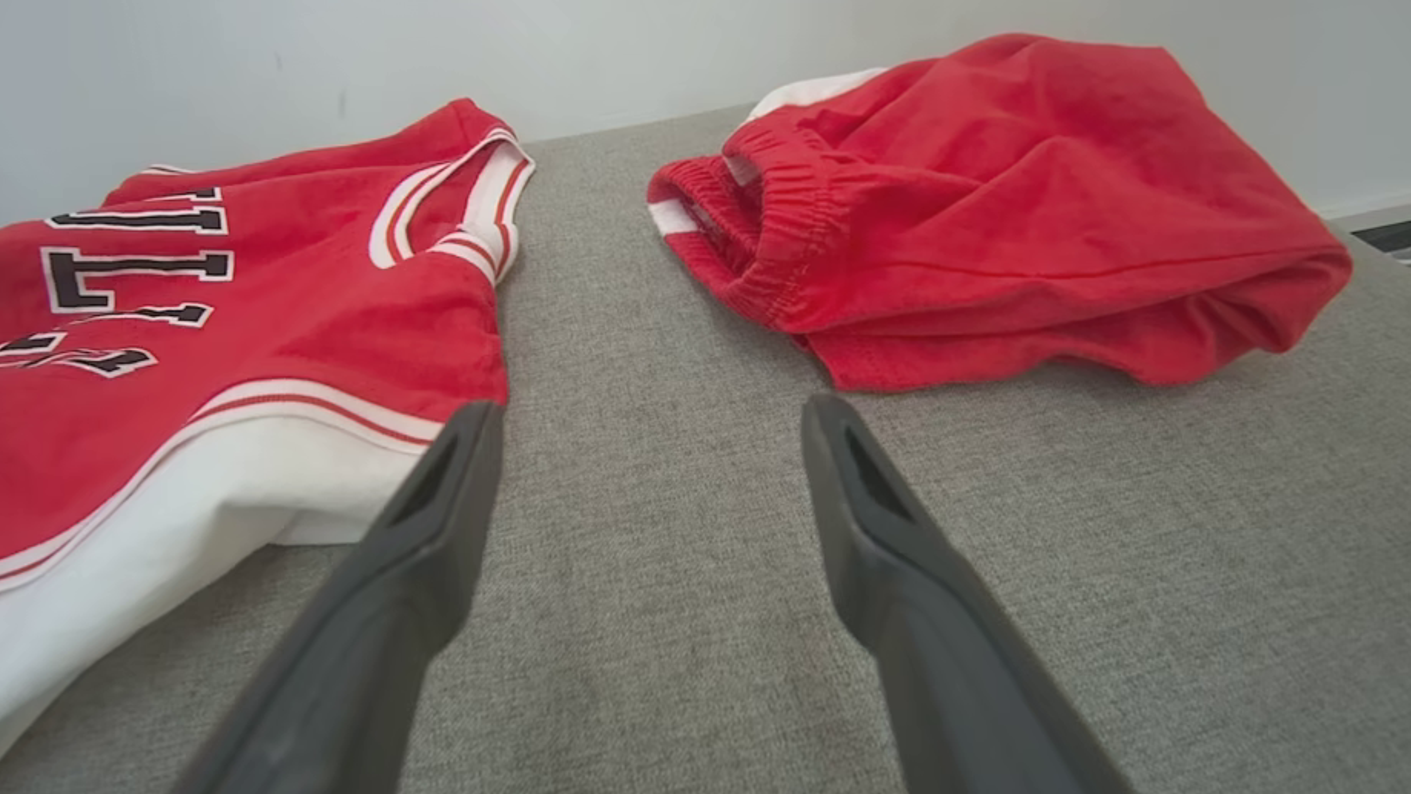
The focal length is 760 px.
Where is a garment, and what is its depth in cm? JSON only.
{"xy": [981, 211], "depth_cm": 19.6}
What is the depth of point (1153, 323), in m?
0.19
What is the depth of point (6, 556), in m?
0.18
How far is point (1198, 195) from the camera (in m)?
0.20
